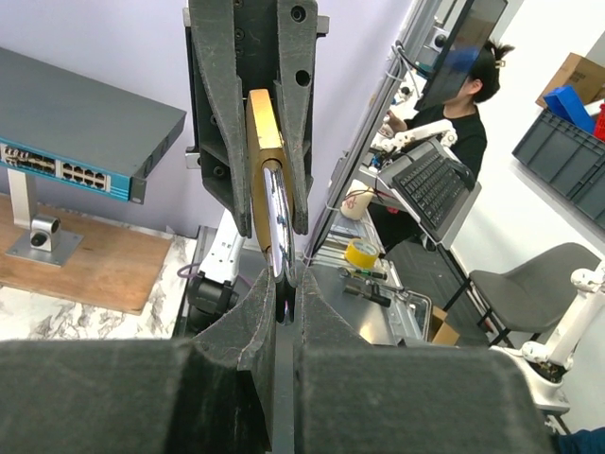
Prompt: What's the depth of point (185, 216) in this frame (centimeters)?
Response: ~94.3 centimeters

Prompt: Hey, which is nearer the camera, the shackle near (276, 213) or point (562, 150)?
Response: The shackle near (276, 213)

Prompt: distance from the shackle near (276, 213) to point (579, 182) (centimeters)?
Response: ~246.9 centimeters

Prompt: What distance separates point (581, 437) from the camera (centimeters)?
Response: ~88.3 centimeters

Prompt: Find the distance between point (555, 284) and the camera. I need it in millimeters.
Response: ~1993 millimeters

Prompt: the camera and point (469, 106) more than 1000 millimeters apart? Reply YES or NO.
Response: YES

